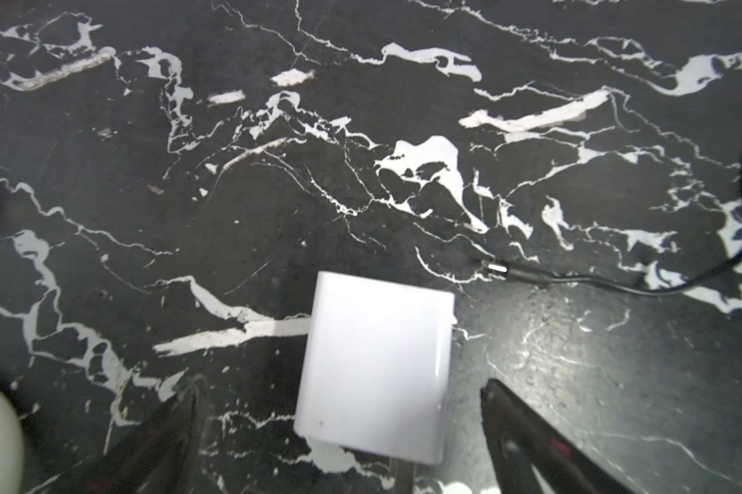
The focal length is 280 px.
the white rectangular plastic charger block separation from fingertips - 11mm
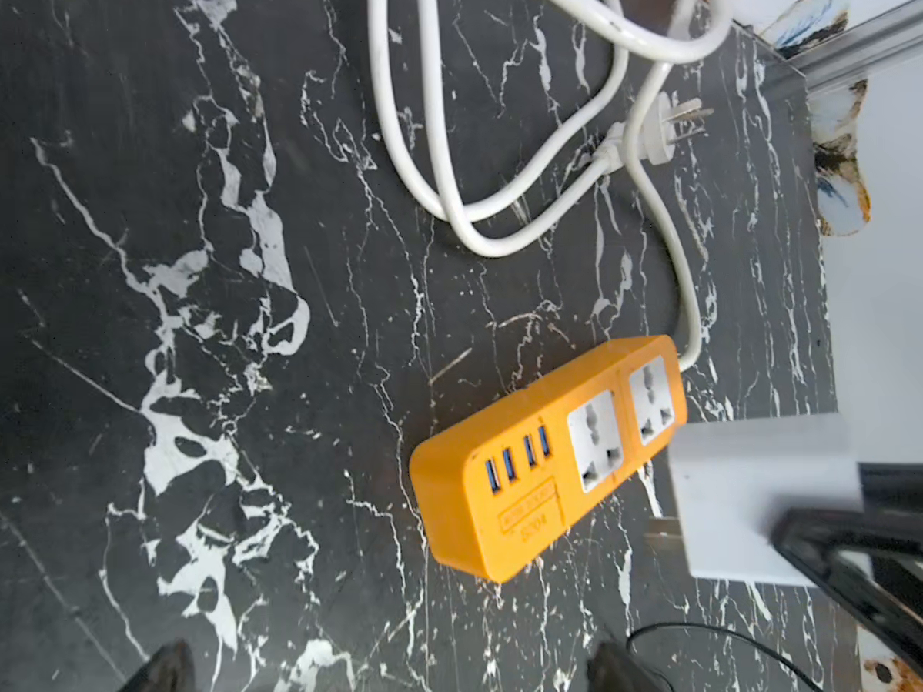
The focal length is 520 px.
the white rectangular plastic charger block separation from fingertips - 138mm
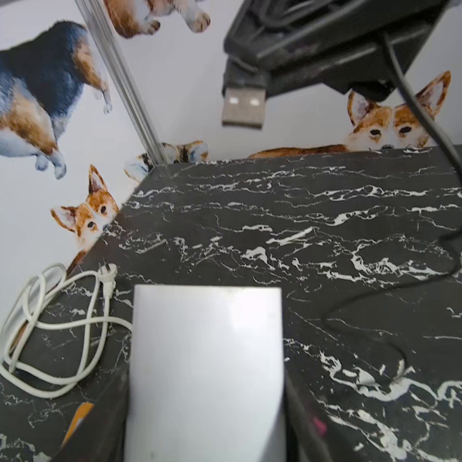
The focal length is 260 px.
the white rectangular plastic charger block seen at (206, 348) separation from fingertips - 32mm
